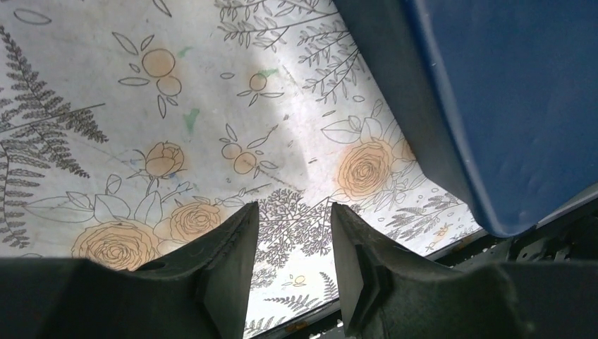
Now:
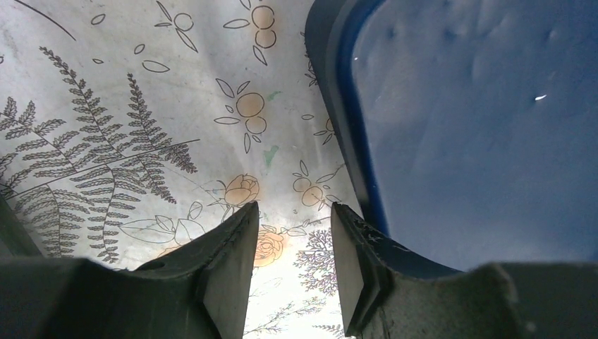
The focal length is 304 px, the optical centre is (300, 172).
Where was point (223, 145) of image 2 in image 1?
[134, 109]
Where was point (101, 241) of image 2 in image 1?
[5, 225]
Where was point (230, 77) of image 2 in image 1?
[129, 30]
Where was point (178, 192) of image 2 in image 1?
[89, 164]
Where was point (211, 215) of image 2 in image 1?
[133, 189]
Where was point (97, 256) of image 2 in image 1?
[4, 242]
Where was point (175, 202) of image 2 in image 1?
[88, 176]
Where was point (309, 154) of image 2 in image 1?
[235, 117]
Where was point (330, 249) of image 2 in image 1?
[273, 220]
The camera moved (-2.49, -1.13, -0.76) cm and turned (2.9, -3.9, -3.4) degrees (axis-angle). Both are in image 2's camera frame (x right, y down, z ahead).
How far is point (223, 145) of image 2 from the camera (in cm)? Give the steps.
In image 1: (134, 109)
Lens distortion: small
Corrected for the turn = (134, 109) rotated by (-2.9, 3.9, 3.4) degrees = (165, 118)
Disparity in x = 165 - 223 = -58 px
Pixels from centre = 165 - 300 = -135 px
Depth = (focal length * move right - pixels from centre * move ahead) / disparity = (304 * (-2.49) - (-135) * (-0.76)) / (-58) = (-756.96 - 102.6) / (-58) = -859.56 / (-58) = 14.8 cm
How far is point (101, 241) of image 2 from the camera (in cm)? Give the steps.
In image 1: (5, 225)
Lens distortion: small
Corrected for the turn = (5, 225) rotated by (-2.9, 3.9, 3.4) degrees = (38, 221)
Disparity in x = 38 - 101 = -63 px
Pixels from centre = 38 - 300 = -262 px
Depth = (focal length * move right - pixels from centre * move ahead) / disparity = (304 * (-2.49) - (-262) * (-0.76)) / (-63) = (-756.96 - 199.12) / (-63) = -956.08 / (-63) = 15.2 cm
